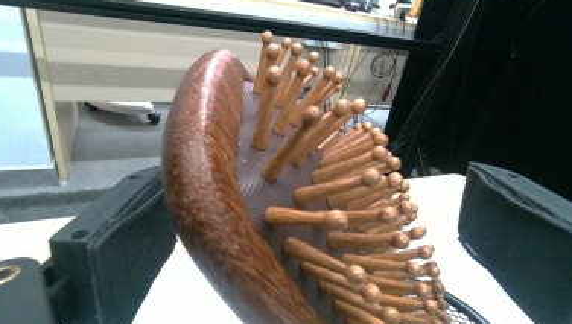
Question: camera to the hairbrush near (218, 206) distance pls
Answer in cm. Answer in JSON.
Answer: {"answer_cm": 4.5}

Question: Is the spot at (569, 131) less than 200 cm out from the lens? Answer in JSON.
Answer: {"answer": true}

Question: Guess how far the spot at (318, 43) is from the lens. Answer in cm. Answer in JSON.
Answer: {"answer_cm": 134.3}

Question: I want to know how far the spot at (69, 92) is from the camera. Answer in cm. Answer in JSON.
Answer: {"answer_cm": 112.0}

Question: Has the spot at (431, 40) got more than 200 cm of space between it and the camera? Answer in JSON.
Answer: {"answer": false}

